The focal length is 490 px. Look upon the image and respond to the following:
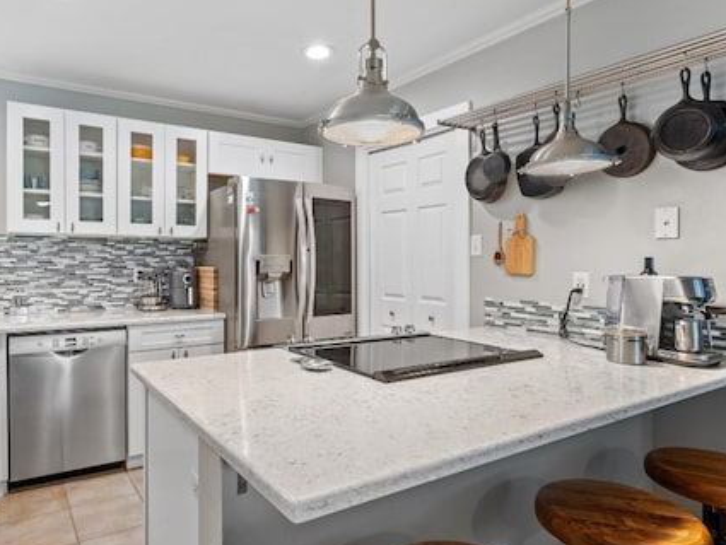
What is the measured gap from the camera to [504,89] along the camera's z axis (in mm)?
2620

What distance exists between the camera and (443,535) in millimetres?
1449

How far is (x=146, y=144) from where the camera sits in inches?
122

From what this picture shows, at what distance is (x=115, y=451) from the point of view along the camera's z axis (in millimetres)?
2734

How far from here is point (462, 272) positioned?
9.25 ft

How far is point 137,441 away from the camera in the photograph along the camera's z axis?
111 inches

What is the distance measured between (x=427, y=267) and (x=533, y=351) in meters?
1.25

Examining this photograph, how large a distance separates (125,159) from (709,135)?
295 cm

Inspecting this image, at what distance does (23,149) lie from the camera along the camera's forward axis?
263 cm

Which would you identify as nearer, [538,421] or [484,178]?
[538,421]

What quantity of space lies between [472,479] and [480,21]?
6.86 ft

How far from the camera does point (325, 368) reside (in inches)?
59.3

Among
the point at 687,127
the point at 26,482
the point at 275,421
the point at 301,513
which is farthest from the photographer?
the point at 26,482

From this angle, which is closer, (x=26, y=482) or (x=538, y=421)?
(x=538, y=421)

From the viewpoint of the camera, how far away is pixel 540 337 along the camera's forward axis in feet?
7.66

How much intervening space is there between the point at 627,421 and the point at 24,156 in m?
3.32

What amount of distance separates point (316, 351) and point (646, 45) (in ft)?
5.83

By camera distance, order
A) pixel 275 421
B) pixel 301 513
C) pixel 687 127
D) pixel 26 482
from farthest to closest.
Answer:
pixel 26 482
pixel 687 127
pixel 275 421
pixel 301 513

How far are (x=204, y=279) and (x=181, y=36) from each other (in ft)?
5.24

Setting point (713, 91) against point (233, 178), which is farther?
point (233, 178)

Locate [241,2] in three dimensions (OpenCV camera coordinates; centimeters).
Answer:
(-56, -123, 216)

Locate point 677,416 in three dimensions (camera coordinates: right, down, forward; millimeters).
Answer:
(1182, 549, 2101)

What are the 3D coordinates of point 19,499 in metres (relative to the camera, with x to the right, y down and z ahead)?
(-1.81, 1.20, 2.37)
